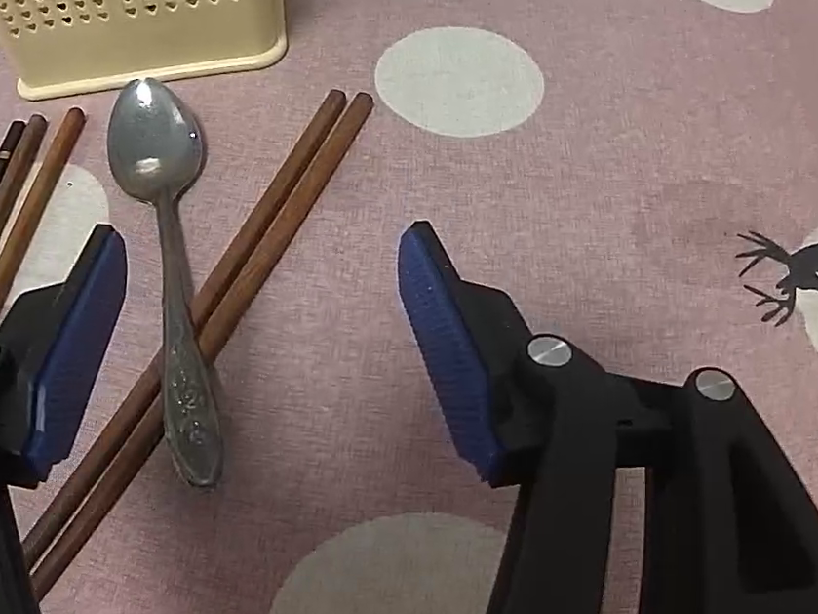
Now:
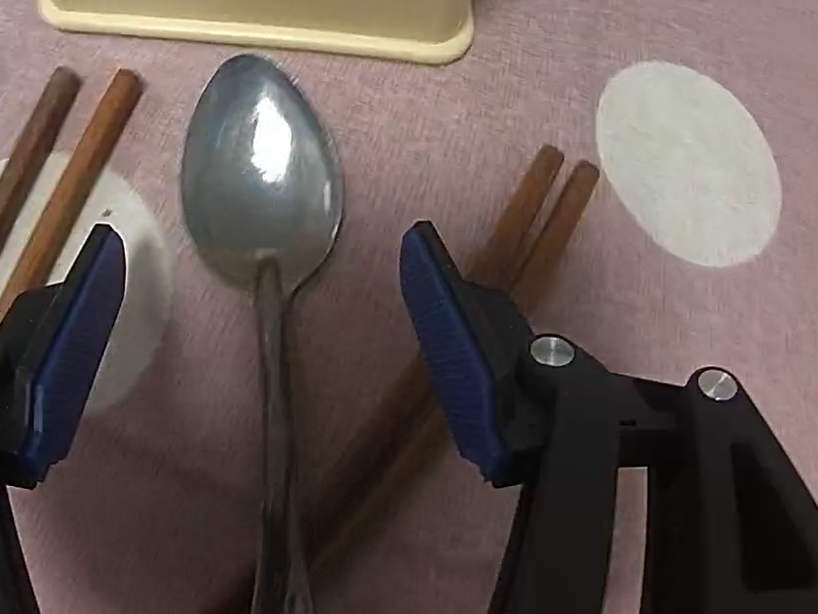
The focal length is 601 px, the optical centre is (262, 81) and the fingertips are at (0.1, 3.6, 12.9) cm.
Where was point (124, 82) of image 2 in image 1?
[73, 115]
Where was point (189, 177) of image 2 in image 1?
[111, 152]
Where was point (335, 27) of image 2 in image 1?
[195, 60]
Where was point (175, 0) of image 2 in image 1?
[97, 64]
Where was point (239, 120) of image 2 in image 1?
[134, 109]
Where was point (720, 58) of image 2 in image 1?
[488, 14]
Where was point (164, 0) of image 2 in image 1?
[91, 66]
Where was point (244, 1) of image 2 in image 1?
[136, 55]
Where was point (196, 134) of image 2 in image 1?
[111, 128]
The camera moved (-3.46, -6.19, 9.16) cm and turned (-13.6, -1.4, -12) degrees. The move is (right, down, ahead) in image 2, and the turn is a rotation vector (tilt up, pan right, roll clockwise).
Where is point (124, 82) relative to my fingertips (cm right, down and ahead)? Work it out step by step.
In image 1: (73, 115)
Lens distortion: small
Corrected for the turn = (73, 115) rotated by (13.6, 1.4, 12) degrees = (97, -67)
Parallax in y = -67 − 82 = -149 px
Pixels from centre = -67 − 81 = -148 px
Depth = (focal length × move down − pixels from centre × move ahead) / parallax = (601 × (-6.19) − (-148) × 9.16) / (-149) = (-3720.19 − (-1355.68)) / (-149) = -2364.51 / (-149) = 15.9 cm
Right of the camera = (x − centre x) × depth / focal length = (124 − 262) × 15.9 / 601 = -3.7 cm
Down from the camera = (y − centre y) × depth / focal length = (82 − 81) × 15.9 / 601 = 0.0 cm
From the fingertips = (right, down, depth) − fingertips = (-3.7, 0.0, 15.9) − (0.1, 3.6, 12.9) = (-3.8, -3.6, 3.0) cm
Between the fingers? no
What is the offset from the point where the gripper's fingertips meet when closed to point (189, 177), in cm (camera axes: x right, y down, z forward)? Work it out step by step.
In image 1: (111, 152)
Lens distortion: small
Corrected for the turn = (111, 152) rotated by (13.6, 1.4, 12) degrees = (129, -22)
Parallax in y = -22 − 177 = -199 px
Pixels from centre = -22 − 81 = -103 px
Depth = (focal length × move down − pixels from centre × move ahead) / parallax = (601 × (-6.19) − (-103) × 9.16) / (-199) = (-3720.19 − (-943.48)) / (-199) = -2776.71 / (-199) = 14.0 cm
Right of the camera = (x − centre x) × depth / focal length = (189 − 262) × 14.0 / 601 = -1.7 cm
Down from the camera = (y − centre y) × depth / focal length = (177 − 81) × 14.0 / 601 = 2.2 cm
From the fingertips = (right, down, depth) − fingertips = (-1.7, 2.2, 14.0) − (0.1, 3.6, 12.9) = (-1.8, -1.4, 1.1) cm
Between the fingers? maybe
